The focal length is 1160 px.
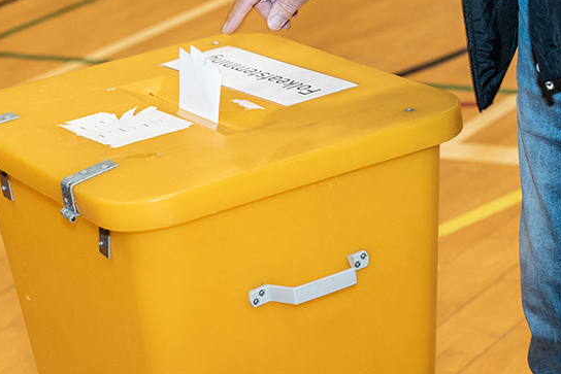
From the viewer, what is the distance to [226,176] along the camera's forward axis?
4.02 feet

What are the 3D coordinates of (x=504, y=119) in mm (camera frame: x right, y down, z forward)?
(593, -179, 3025)

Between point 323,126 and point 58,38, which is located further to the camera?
point 58,38

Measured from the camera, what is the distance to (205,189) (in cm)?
122

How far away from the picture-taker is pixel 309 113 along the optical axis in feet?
4.48

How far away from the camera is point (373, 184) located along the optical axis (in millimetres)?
1351

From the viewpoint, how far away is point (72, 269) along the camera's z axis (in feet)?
4.54

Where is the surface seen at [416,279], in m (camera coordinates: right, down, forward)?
(0.17, 0.11, 1.43)

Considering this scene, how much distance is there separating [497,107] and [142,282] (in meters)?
2.01

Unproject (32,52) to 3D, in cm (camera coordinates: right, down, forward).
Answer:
(-81, -44, 380)

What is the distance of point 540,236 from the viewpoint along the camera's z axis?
4.62ft

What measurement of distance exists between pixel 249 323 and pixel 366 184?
0.68 ft

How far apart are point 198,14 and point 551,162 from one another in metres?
2.77

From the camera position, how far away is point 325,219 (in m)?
1.33

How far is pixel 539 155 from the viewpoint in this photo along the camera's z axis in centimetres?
136

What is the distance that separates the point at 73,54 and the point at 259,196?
8.53 ft

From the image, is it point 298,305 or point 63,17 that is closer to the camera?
point 298,305

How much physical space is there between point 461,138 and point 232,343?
1743mm

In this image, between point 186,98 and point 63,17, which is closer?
point 186,98

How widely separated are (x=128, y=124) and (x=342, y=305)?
1.10ft

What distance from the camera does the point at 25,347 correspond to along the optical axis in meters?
2.22
